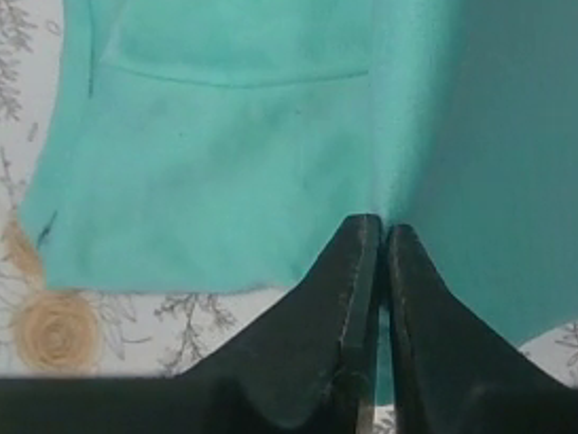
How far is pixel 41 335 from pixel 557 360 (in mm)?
220

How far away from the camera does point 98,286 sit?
370mm

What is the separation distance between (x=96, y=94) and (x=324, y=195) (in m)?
0.108

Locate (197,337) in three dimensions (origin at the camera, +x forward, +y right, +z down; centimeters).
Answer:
(36.2, -3.7, 5.0)

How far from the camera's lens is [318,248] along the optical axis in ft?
1.129

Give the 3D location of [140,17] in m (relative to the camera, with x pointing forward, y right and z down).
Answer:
(0.352, -0.062, -0.084)

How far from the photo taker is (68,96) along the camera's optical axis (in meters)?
0.366

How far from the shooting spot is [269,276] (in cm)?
35.0

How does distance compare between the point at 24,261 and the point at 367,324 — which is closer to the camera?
the point at 367,324

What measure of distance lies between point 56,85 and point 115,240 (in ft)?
0.234

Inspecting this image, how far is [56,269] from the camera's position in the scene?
37.4cm

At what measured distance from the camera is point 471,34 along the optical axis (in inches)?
6.71

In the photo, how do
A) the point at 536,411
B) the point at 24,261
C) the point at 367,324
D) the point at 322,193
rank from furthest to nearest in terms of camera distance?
the point at 24,261 > the point at 322,193 > the point at 367,324 > the point at 536,411

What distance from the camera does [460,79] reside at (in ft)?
0.556

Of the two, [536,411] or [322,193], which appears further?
[322,193]

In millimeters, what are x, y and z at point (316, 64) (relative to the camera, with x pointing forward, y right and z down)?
(337, 12, -63)

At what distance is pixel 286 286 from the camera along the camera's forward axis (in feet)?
1.152

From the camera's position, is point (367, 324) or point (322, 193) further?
point (322, 193)

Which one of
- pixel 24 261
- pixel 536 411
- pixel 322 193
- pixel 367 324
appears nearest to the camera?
pixel 536 411

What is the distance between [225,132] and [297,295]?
0.248 metres

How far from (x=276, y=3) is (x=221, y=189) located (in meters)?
0.080

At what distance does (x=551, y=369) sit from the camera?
329 mm

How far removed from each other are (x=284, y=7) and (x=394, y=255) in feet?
0.770
